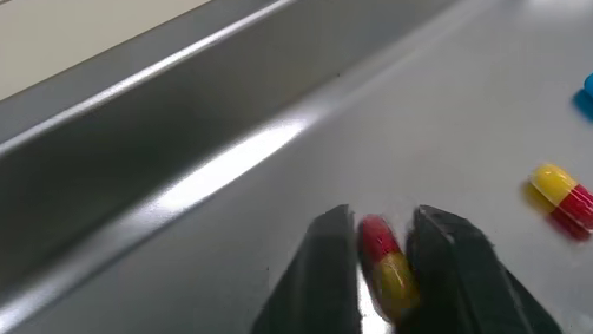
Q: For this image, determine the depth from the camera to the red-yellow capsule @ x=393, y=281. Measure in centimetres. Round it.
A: approx. 9 centimetres
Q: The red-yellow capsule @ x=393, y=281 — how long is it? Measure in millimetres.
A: approx. 22 millimetres
